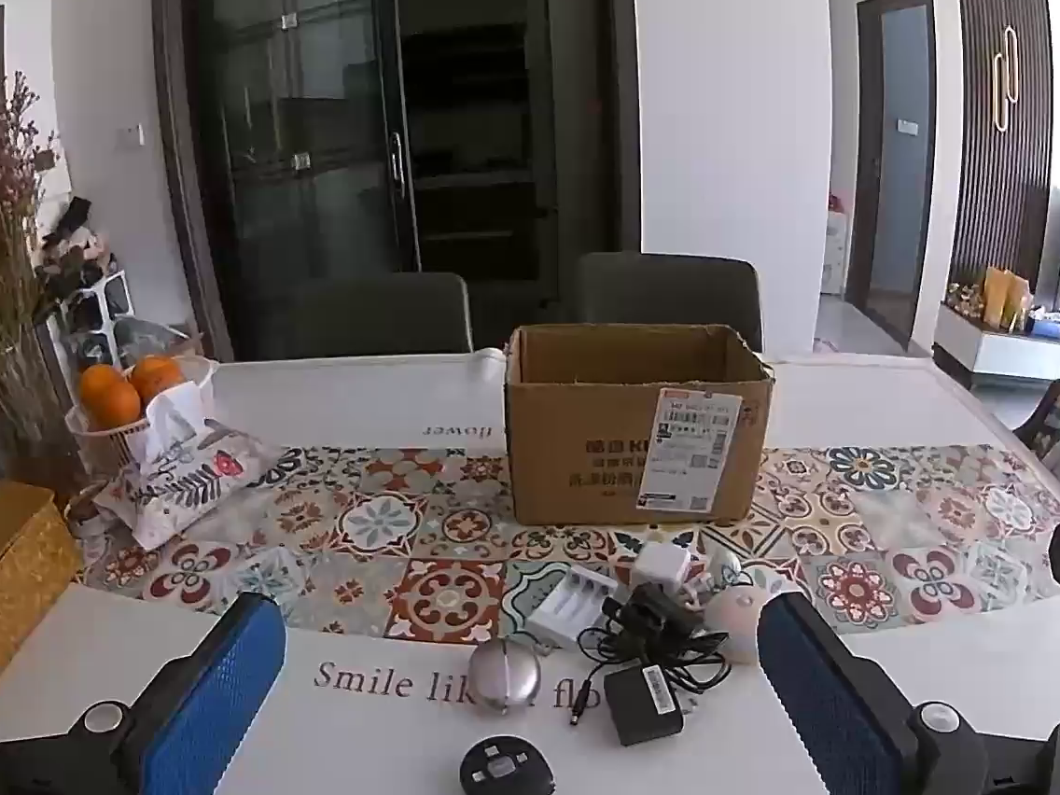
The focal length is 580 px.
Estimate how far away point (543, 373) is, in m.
0.619
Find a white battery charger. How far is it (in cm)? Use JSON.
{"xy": [572, 606], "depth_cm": 45.8}
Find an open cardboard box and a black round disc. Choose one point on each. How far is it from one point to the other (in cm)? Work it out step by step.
Open cardboard box: pixel (635, 426), depth ≈ 48.2 cm
Black round disc: pixel (507, 774), depth ≈ 31.1 cm
Difference in the image plane ≈ 24.1 cm
Depth difference = 48.2 - 31.1 = 17.1 cm
Total distance = sqrt(difference in the image plane^2 + depth difference^2) = sqrt(24.1^2 + 17.1^2) = 29.6 cm
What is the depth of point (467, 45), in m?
1.638
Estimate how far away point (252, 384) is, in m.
0.908
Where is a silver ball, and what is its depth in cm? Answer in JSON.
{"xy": [507, 674], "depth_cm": 37.9}
